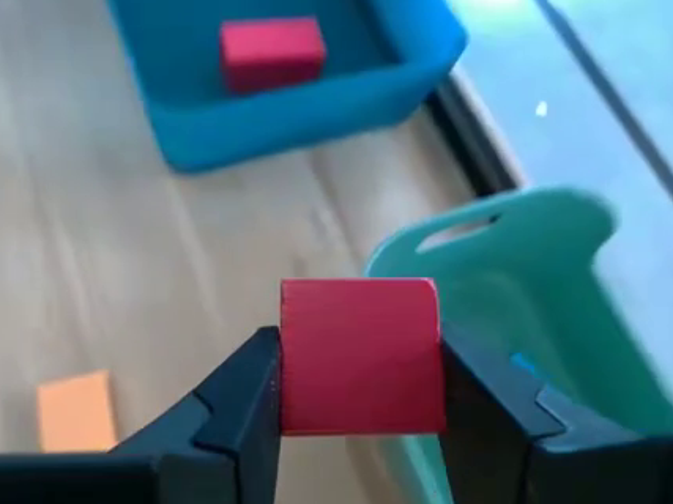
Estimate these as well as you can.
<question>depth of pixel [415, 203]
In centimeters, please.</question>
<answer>~33.4 cm.</answer>
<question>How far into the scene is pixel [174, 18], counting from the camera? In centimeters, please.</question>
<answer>~34.6 cm.</answer>
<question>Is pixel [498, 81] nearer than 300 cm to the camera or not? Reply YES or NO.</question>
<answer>YES.</answer>
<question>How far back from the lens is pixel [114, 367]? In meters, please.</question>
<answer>~0.246 m.</answer>
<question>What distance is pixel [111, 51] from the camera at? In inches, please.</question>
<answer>~12.6 in.</answer>
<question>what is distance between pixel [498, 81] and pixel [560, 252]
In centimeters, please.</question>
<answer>~151.8 cm.</answer>
